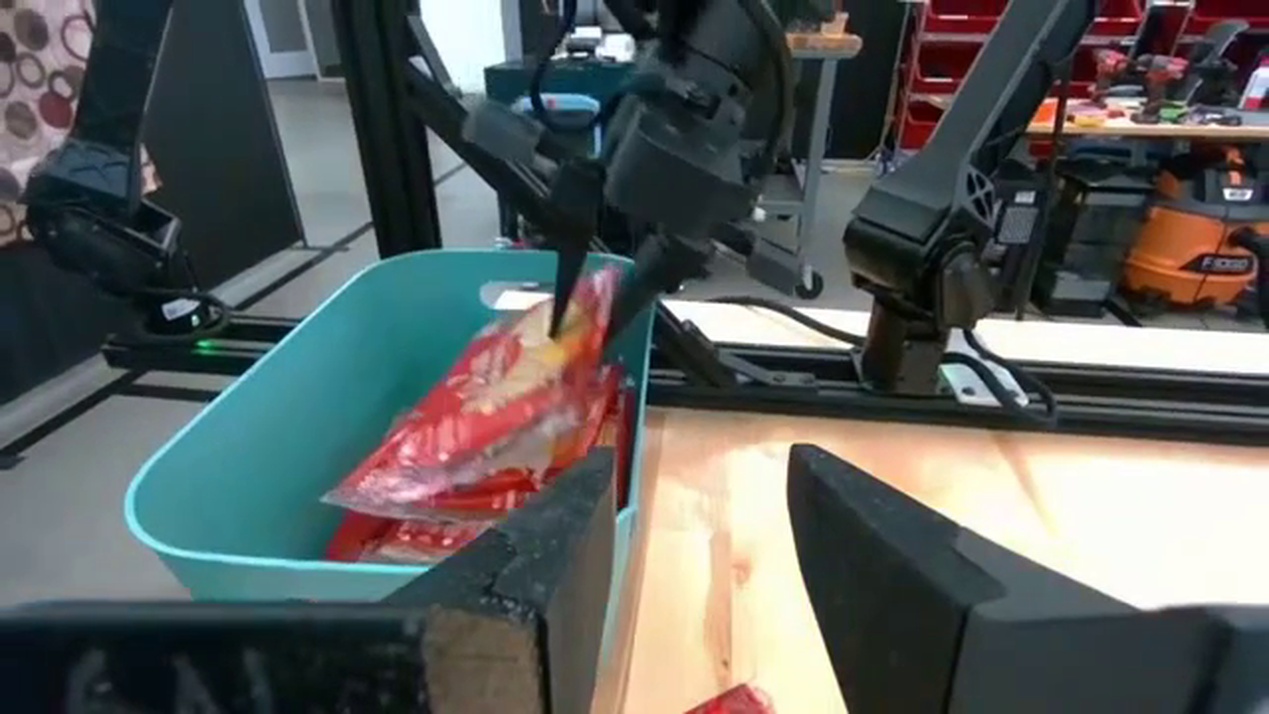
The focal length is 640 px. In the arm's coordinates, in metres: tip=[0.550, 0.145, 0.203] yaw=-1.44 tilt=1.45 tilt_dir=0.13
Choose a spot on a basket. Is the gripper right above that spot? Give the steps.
Basket: at (258, 457)
Where the gripper would land: below the picture
Error right in the picture ≈ -0.187 m
Error up in the picture ≈ 0.148 m
Picture right, in the arm's axes = (cos(yaw), sin(yaw)) = (cos(-1.44), sin(-1.44)) = (0.130, -0.991)
Picture up, in the arm's axes = (-sin(yaw), cos(yaw)) = (0.991, 0.130)
Move = error right × picture right + error up × picture up = -0.187 × (0.130, -0.991) + 0.148 × (0.991, 0.130) = (0.122, 0.205) m
Goal = tip + move = (0.550, 0.145) + (0.122, 0.205) = (0.672, 0.350) m
Length of the move = √(0.122² + 0.205²) = 0.239 m
Lined up (within 0.02 m)? 0.239 ≥ 0.02, so no
